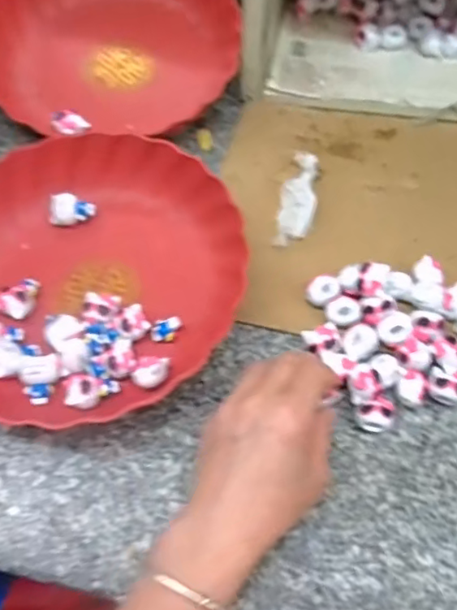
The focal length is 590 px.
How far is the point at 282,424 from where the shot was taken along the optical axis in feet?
1.10

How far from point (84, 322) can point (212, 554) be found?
204 mm

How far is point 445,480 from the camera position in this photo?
1.297 feet

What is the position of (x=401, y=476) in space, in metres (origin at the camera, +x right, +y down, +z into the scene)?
(0.118, 0.117, 0.399)

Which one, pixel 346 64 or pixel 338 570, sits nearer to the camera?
pixel 338 570

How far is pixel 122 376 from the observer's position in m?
0.43

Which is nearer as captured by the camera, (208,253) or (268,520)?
(268,520)

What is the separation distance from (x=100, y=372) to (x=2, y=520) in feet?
0.38

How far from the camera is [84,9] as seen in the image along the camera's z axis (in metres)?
0.61

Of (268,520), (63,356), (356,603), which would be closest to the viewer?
(268,520)

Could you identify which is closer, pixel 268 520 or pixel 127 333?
pixel 268 520

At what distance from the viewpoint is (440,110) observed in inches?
21.55

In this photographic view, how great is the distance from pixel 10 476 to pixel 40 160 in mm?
254

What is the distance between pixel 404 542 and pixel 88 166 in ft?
1.24

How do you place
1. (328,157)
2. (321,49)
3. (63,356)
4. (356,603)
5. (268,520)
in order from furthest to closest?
1. (321,49)
2. (328,157)
3. (63,356)
4. (356,603)
5. (268,520)

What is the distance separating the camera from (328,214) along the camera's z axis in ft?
1.63

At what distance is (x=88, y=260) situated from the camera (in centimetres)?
49.8

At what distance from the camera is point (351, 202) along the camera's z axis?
0.51m

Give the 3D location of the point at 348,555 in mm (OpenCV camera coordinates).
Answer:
(77, 160, 375)

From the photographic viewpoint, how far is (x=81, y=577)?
1.240 ft

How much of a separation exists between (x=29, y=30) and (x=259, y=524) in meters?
0.52

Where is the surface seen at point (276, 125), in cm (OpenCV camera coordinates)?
(4.6, -17.1, 55.3)

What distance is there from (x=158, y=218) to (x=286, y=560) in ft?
0.92
